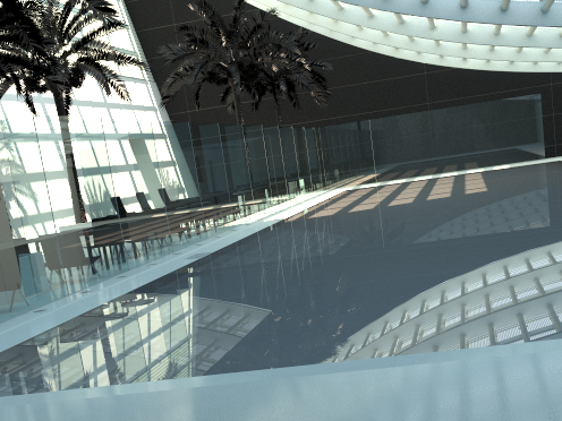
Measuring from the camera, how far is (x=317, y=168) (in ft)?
139

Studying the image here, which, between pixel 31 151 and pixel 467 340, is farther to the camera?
pixel 31 151

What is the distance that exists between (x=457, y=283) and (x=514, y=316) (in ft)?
7.94

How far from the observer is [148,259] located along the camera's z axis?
62.4 feet

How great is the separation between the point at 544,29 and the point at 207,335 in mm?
24020

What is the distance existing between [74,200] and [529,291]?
28.0ft

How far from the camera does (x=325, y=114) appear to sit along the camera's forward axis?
45214 mm

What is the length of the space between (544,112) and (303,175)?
11.9 meters

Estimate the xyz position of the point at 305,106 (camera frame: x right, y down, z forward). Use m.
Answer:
(1.07, -4.40, 45.37)

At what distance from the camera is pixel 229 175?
86.9 ft

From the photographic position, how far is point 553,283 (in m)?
9.82

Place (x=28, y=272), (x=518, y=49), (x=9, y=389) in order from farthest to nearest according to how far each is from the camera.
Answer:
(x=518, y=49), (x=28, y=272), (x=9, y=389)

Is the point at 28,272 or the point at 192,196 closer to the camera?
the point at 28,272

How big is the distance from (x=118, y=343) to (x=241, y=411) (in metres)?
4.05

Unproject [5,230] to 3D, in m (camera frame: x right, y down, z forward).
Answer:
(-3.66, 0.27, 13.37)

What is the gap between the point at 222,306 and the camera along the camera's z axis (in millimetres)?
11669

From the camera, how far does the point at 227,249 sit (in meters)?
20.0

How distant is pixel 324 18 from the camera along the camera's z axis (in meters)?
38.4

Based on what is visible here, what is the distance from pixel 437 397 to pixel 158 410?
1921mm

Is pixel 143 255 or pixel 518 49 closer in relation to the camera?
pixel 143 255

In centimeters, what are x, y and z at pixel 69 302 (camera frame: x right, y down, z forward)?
(-299, 129, 1406)

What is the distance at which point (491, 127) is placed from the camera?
4274 centimetres

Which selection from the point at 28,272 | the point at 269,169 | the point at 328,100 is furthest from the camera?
the point at 328,100
